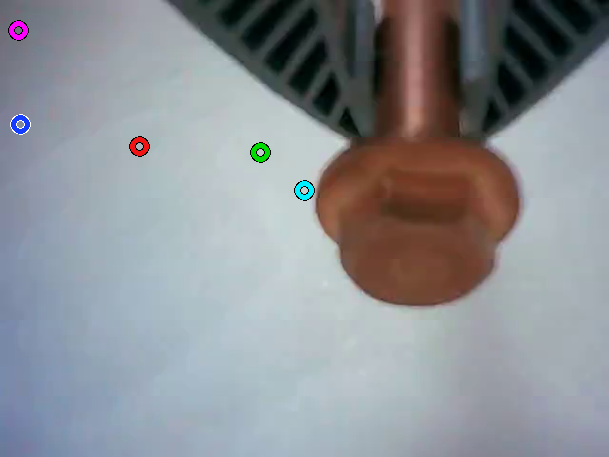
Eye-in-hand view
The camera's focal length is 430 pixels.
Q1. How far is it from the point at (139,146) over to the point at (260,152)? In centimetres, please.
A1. 5.2 cm

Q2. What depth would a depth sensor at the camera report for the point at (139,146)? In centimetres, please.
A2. 18.5 cm

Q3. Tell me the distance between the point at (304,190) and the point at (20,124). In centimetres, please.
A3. 12.6 cm

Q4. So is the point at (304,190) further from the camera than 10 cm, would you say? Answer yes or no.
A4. yes

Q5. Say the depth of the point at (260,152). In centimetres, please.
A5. 18.1 cm

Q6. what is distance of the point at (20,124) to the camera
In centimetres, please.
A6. 18.5 cm

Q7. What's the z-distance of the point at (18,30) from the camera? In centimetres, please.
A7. 16.5 cm

